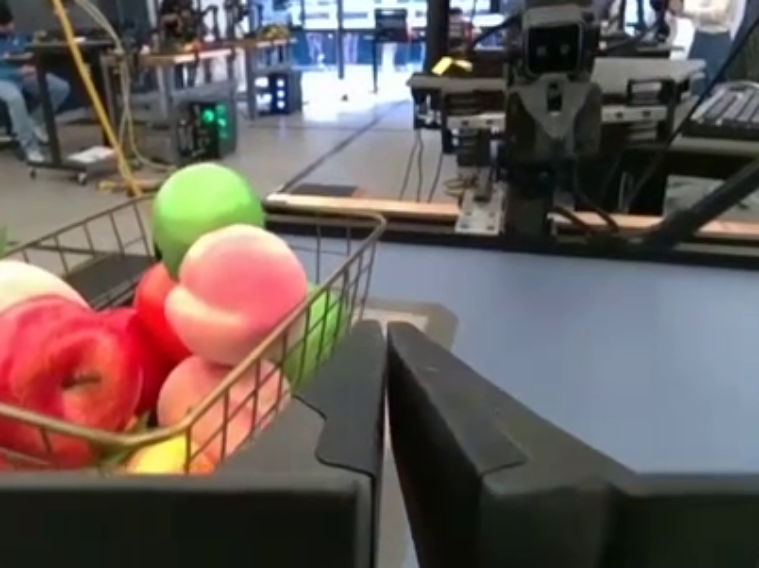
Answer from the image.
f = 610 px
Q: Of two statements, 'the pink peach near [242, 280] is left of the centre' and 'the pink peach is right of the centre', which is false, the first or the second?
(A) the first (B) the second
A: (B) the second
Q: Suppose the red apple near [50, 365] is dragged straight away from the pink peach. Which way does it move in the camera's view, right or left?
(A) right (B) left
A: (B) left
